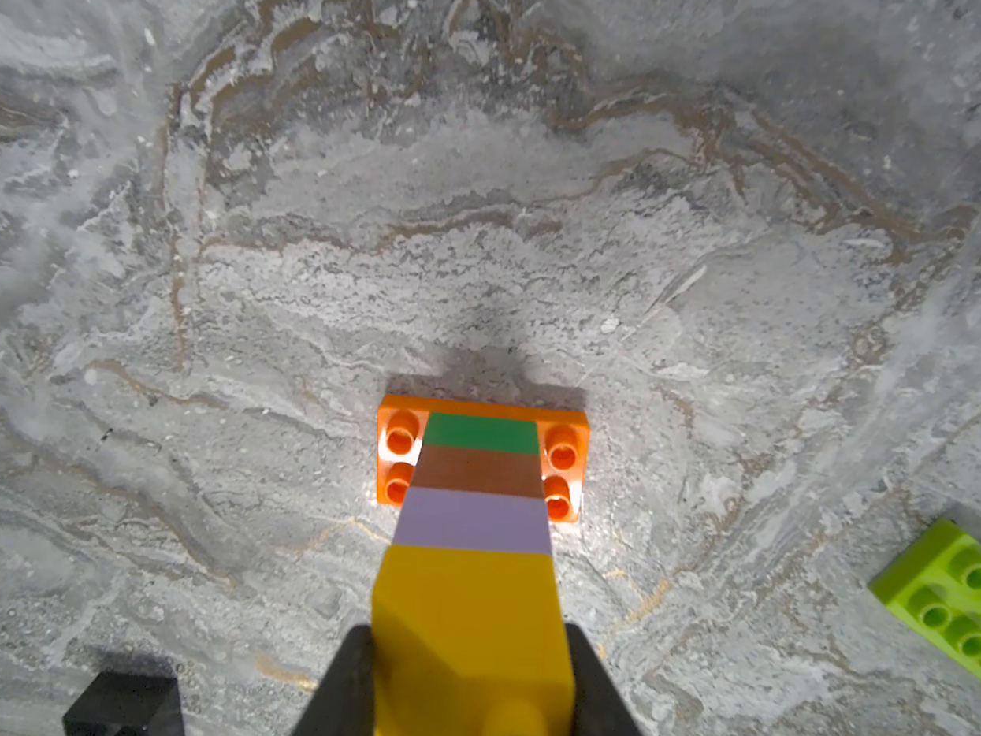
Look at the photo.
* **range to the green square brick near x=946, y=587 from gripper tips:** 0.162 meters
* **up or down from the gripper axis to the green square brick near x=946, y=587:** down
